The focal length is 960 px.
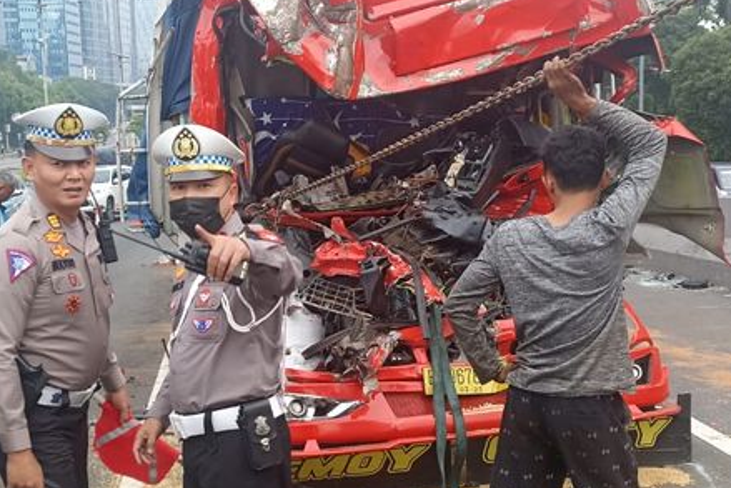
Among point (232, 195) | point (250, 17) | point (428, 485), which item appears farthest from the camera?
point (250, 17)

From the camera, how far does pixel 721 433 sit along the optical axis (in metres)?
6.07

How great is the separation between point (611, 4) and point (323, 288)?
237 cm

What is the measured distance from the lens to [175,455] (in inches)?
134

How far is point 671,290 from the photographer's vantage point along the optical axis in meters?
12.6

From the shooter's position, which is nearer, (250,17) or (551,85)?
(551,85)

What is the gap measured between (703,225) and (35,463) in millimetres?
3880

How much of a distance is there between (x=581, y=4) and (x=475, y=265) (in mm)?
2844

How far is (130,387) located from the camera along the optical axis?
7.80m

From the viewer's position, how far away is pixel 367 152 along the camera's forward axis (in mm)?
6656

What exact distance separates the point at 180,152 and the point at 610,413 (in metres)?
1.64

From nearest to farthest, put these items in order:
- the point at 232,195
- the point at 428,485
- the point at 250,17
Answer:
1. the point at 232,195
2. the point at 428,485
3. the point at 250,17

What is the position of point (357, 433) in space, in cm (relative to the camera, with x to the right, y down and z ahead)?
(-4, 94, 470)

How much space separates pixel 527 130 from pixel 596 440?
3349mm

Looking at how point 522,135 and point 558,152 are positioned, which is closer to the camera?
point 558,152

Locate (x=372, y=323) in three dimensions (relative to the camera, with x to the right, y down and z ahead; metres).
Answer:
(0.04, 0.44, 5.27)

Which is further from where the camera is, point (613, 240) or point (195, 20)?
point (195, 20)

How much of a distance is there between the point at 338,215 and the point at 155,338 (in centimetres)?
456

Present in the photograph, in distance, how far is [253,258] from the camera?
2.65 metres

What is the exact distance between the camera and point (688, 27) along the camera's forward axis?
41.5 metres

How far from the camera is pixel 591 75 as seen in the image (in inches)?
251

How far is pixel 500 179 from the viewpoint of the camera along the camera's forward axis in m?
6.32

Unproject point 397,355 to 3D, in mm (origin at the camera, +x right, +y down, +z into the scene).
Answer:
(169, 597, 5117)
